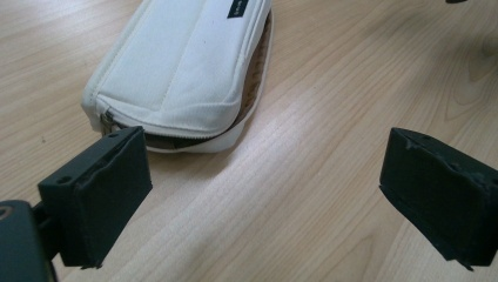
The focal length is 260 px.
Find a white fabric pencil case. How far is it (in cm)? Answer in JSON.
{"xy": [175, 85], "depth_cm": 16.5}
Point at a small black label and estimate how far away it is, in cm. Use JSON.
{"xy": [239, 13], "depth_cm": 19.1}
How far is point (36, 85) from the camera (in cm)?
20.8
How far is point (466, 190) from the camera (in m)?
0.062
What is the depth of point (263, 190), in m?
0.177
